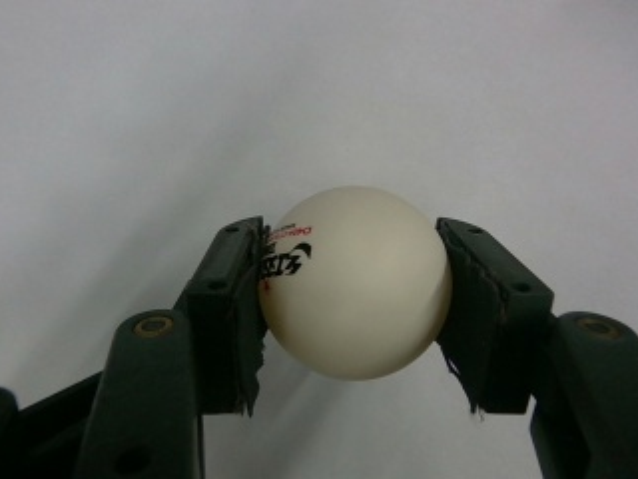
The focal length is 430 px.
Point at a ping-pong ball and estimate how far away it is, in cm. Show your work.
Location: (357, 280)
Endpoints: (355, 186), (355, 378)
Span in the image = 378 - 186 = 192 px
True span ≈ 3.4 cm
Distance from the camera = focal length * true span / span in the image = 430 * 3.4 / 192 = 7.6 cm
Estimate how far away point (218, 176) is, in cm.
15.6
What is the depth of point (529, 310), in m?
0.063
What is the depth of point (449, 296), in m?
0.078
